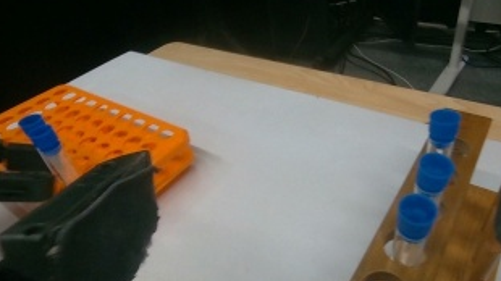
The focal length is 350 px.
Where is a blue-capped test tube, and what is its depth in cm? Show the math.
Location: (445, 117)
Endpoints: (429, 129), (456, 133)
Size in the image = √((456 - 429)² + (133 - 129)²) = 27 px
Real size ≈ 1.5 cm
Depth = focal length · real size / size in the image = 350 · 1.5 / 27 = 19.4 cm
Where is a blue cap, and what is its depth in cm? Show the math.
Location: (416, 218)
Endpoints: (417, 194), (417, 241)
Size in the image = 241 - 194 = 47 px
Real size ≈ 2.0 cm
Depth = focal length · real size / size in the image = 350 · 2.0 / 47 = 14.9 cm
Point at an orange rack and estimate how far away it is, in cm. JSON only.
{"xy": [104, 131], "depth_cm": 37.1}
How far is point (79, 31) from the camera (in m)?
1.165
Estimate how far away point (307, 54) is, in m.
1.695
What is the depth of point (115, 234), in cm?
6.9
